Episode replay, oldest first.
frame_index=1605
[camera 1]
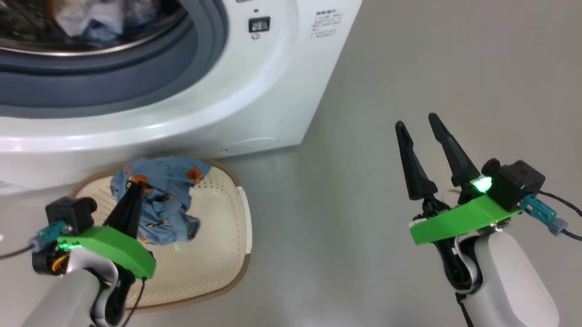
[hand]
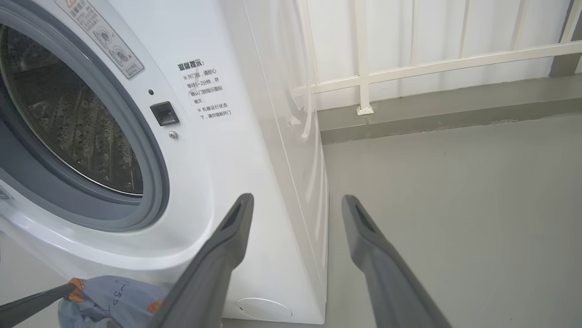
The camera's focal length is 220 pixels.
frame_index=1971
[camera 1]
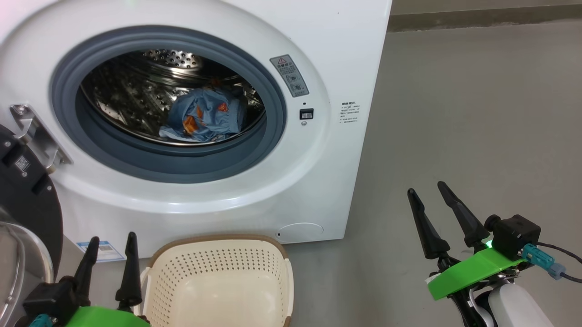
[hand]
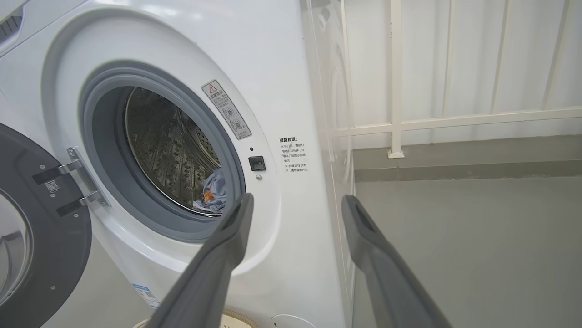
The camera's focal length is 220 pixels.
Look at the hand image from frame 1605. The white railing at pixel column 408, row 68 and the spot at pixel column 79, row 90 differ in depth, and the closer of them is the spot at pixel column 79, row 90.
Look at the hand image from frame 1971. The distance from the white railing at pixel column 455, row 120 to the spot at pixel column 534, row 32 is 37.4 cm.
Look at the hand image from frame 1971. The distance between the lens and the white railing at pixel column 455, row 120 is 86.6 cm.
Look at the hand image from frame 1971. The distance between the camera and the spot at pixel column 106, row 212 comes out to 45.9 cm.
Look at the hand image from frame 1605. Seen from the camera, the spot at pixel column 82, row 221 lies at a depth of 33.2 cm.
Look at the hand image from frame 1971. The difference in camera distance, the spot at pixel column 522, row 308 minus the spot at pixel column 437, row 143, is -59.2 cm.
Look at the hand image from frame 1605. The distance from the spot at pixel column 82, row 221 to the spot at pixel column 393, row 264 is 44.9 cm.
